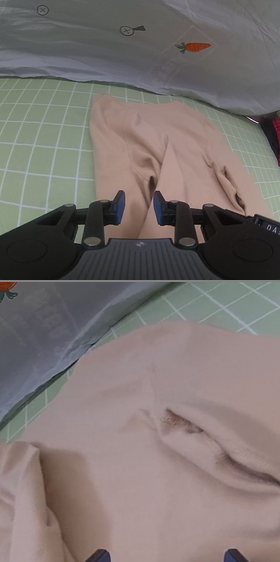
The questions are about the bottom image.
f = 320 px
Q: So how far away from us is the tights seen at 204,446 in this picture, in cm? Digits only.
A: 18.9
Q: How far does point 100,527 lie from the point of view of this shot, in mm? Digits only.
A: 222
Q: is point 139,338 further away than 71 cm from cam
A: No
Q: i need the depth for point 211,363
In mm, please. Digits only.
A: 262
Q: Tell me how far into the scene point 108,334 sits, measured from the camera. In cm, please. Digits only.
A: 40.3
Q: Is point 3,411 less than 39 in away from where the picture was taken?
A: Yes
